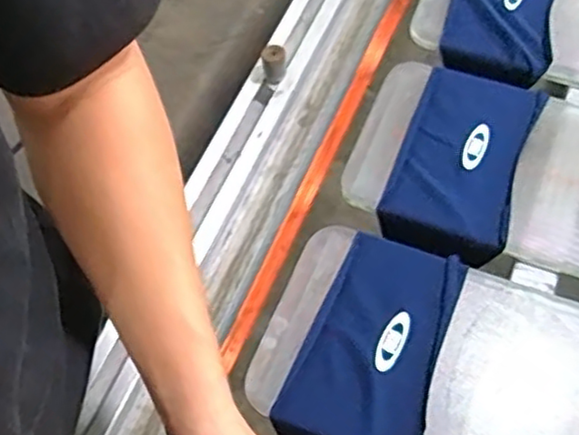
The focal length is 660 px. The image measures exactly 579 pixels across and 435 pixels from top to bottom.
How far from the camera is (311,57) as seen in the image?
29.22 inches

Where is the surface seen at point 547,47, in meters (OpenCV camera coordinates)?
(0.285, -0.185, 0.761)

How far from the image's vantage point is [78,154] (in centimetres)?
37.8

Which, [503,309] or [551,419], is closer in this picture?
[551,419]

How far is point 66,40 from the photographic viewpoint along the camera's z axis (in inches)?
13.21

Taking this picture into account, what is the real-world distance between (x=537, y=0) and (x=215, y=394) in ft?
2.12

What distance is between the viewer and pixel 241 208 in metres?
0.67

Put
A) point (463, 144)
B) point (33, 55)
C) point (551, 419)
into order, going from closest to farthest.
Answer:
point (33, 55), point (551, 419), point (463, 144)

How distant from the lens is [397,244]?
2.084 ft

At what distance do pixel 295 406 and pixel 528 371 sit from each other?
0.662ft

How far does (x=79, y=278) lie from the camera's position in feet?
1.46

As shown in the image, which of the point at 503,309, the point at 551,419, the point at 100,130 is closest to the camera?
the point at 100,130

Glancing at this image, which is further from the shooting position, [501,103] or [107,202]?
[501,103]

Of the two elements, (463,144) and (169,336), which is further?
(463,144)

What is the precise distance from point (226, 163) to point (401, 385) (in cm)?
29.1

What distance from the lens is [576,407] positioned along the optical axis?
54.5 centimetres

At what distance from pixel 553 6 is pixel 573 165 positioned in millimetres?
218

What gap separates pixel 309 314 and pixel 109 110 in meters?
0.29

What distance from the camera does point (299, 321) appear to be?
1.954 feet

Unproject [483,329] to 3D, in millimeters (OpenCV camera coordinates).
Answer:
(171, 100, 584)

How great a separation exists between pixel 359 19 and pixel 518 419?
0.50 meters

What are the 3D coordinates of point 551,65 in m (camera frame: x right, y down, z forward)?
(0.286, -0.163, 0.750)

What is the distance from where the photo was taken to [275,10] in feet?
6.62
